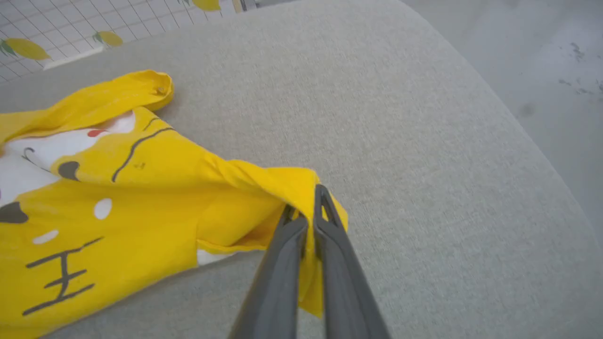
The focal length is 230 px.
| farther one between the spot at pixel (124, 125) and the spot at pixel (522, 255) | The spot at pixel (124, 125) |
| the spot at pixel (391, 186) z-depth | 19 cm |
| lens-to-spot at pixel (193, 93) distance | 25 cm |
